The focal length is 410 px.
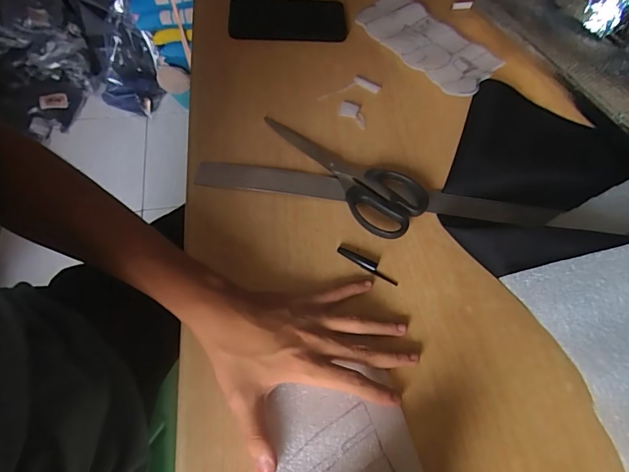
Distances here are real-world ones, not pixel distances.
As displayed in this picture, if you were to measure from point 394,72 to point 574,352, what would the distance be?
377 millimetres

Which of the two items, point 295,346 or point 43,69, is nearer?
point 295,346

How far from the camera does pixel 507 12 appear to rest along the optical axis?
52.8cm

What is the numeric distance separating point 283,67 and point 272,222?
225 millimetres

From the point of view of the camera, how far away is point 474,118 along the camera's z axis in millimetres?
463

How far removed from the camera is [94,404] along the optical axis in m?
0.388

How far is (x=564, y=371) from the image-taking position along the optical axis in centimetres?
35.3

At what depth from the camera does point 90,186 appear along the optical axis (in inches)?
13.49

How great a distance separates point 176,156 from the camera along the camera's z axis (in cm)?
144.9

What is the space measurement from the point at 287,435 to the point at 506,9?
571 millimetres

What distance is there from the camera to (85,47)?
4.419 ft

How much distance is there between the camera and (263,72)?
20.00 inches

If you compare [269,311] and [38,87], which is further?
[38,87]

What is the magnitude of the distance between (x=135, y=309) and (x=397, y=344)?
0.457 meters

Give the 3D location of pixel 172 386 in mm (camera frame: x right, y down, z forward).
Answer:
(-188, 198, 533)

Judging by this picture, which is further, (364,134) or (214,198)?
(364,134)

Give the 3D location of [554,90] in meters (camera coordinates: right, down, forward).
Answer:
(0.295, -0.179, 0.498)

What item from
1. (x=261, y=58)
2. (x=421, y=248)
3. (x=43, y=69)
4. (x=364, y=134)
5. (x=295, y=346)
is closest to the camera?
(x=295, y=346)

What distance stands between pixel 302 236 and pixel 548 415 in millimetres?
261

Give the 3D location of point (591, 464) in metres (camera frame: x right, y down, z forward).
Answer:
(0.216, 0.178, 0.316)

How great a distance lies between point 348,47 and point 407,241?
291mm

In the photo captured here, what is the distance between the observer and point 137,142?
1.448m

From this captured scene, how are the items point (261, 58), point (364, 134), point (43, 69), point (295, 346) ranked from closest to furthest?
point (295, 346)
point (364, 134)
point (261, 58)
point (43, 69)
